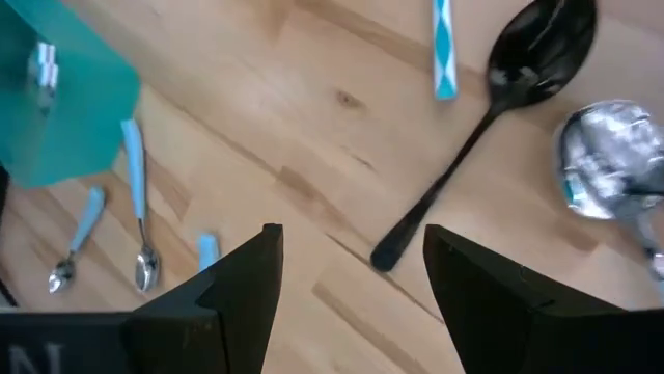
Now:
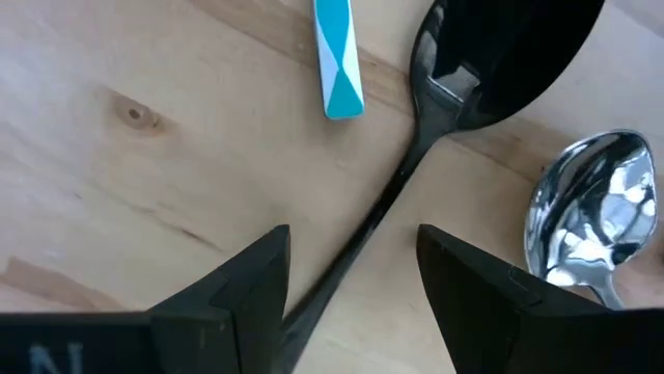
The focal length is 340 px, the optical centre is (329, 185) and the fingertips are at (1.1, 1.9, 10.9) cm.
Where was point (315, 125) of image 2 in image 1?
[431, 104]
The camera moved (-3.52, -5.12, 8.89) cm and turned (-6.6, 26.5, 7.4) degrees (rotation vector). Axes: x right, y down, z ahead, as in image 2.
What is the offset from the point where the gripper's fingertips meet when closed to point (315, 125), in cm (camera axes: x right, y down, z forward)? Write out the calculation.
Same point in image 1: (431, 104)
Lens distortion: small
Without the rotation = (431, 104) rotated by (6.6, -26.5, -7.4) degrees = (257, 61)
Shift in y = 61 − 125 = -64 px
Pixels from centre = 61 − 185 = -124 px
Depth = (focal length × move down − pixels from centre × move ahead) ÷ shift = (340 × (-5.12) − (-124) × 8.89) ÷ (-64) = (-1740.8 − (-1102.36)) ÷ (-64) = -638.44 ÷ (-64) = 10.0 cm
Right of the camera = (x − centre x) × depth ÷ focal length = (315 − 329) × 10.0 ÷ 340 = -0.4 cm
Down from the camera = (y − centre y) × depth ÷ focal length = (125 − 185) × 10.0 ÷ 340 = -1.8 cm
From the fingertips = (right, down, depth) − fingertips = (-0.4, -1.8, 10.0) − (1.1, 1.9, 10.9) = (-1.5, -3.7, -0.9) cm
Would the fingertips close on that exact spot? no
